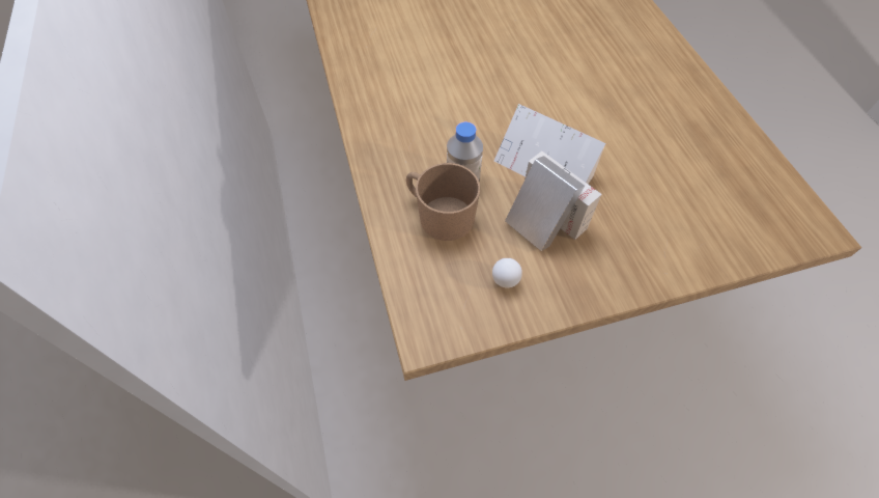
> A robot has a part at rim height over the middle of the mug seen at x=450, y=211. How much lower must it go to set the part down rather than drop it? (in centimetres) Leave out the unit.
7
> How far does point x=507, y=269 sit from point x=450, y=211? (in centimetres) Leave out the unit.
16
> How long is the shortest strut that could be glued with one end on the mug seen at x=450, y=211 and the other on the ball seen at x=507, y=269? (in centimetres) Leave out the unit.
8
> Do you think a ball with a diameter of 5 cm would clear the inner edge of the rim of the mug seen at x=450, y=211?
Yes.
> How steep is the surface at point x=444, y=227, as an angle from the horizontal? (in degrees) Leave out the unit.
87
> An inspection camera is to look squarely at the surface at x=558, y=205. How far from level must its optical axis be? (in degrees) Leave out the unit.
23
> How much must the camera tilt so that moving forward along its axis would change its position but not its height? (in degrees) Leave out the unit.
58
